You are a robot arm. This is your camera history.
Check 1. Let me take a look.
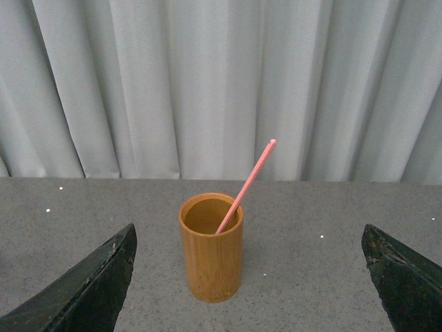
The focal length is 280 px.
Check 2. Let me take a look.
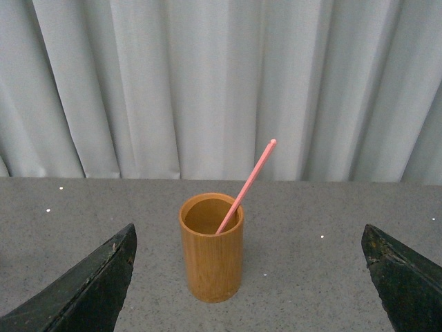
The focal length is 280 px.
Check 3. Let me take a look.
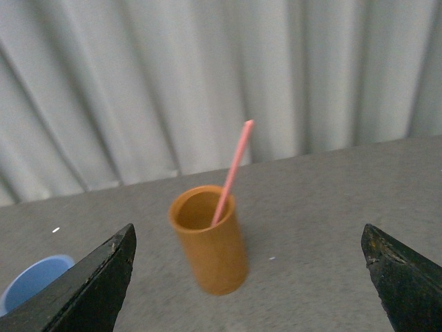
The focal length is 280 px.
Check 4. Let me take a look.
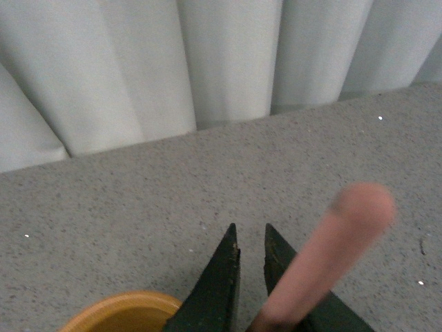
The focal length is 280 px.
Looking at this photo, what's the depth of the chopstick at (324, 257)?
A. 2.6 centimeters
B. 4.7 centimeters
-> B
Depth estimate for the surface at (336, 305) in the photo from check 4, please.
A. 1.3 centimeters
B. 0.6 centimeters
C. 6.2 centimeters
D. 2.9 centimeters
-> C
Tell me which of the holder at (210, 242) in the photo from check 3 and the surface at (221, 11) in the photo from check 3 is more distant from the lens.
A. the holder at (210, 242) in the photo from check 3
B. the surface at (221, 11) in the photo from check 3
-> B
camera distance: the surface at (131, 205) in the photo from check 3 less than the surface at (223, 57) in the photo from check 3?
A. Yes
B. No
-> B
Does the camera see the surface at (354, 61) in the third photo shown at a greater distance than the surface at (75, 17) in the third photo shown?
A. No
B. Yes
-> B
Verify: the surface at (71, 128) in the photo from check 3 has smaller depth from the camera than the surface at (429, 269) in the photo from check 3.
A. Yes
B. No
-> B
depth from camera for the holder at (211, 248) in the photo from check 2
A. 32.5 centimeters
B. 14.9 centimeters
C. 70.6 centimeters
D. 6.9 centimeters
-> A
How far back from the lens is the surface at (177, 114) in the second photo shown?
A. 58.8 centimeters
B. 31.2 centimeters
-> A
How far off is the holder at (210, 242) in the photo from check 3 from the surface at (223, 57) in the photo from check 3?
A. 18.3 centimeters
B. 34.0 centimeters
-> B
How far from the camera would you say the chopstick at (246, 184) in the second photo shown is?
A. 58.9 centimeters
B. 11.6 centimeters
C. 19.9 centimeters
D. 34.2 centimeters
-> D
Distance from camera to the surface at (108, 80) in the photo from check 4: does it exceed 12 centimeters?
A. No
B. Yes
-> B
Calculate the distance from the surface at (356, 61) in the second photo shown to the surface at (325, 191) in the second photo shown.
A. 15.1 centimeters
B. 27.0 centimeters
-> B
